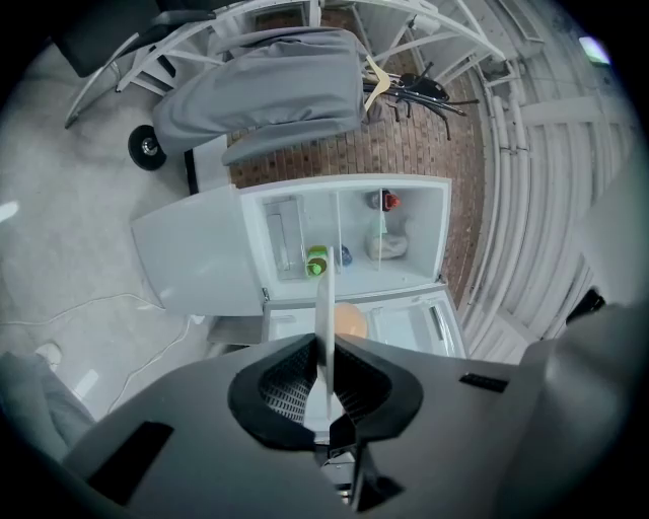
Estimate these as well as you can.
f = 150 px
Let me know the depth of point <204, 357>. Its depth is about 83.9 cm.
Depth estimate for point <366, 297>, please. Somewhere near 56.1 cm.
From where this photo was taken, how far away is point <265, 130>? Approximately 47.0 cm.
